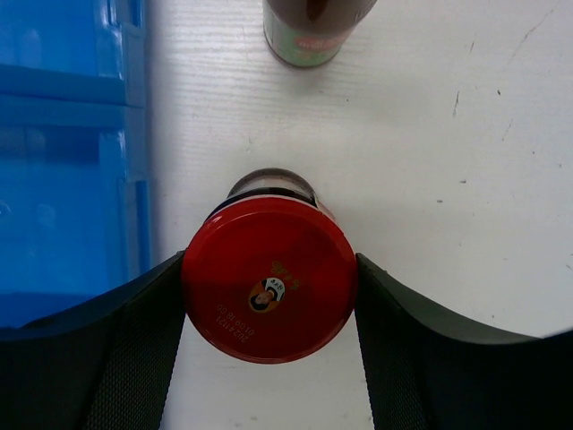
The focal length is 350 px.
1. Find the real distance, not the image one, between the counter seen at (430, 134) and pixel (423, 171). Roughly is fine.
Best guess: 0.03 m.
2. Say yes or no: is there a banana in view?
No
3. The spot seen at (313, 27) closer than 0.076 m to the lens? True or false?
False
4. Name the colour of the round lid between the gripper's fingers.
Red
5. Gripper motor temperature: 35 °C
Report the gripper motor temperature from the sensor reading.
35 °C
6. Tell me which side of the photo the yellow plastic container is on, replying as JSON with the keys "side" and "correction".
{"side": "left", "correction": "The plastic container is blue, not yellow."}
